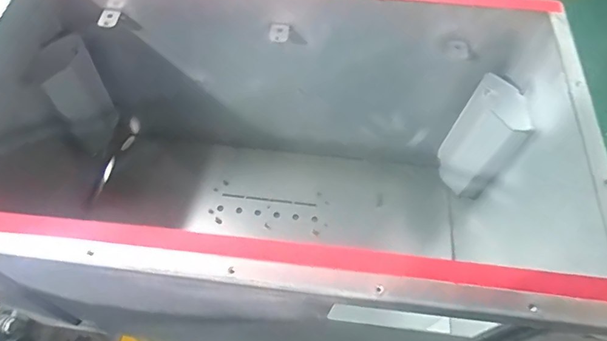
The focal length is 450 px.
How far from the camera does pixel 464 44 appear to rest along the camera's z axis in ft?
1.617

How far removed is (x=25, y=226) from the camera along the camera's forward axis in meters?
0.276

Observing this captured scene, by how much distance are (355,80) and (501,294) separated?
335 millimetres

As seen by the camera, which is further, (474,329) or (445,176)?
(445,176)

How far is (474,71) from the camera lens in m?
0.543

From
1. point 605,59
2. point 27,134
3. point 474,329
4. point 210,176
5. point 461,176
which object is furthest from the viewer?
point 605,59

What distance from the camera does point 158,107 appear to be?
2.269 ft

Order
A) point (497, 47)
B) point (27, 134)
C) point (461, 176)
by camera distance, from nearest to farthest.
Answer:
point (27, 134) → point (497, 47) → point (461, 176)

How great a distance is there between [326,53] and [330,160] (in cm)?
19.0

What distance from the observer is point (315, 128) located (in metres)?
0.646

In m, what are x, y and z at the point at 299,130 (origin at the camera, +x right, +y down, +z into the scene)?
(-0.007, -0.059, 0.652)

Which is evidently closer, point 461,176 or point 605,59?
point 461,176

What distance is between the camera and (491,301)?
11.79 inches

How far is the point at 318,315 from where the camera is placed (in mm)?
379

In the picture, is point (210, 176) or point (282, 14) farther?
point (210, 176)

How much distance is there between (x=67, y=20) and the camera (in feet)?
1.676

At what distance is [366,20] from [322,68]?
9.0 centimetres

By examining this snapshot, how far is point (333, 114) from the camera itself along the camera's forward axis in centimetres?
62.2

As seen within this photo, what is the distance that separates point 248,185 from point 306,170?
0.293 ft

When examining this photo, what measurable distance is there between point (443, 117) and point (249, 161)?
0.278 m

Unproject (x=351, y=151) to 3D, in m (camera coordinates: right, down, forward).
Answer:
(0.070, -0.029, 0.674)

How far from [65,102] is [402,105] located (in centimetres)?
42.0

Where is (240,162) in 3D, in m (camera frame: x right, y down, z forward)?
(-0.096, -0.012, 0.673)
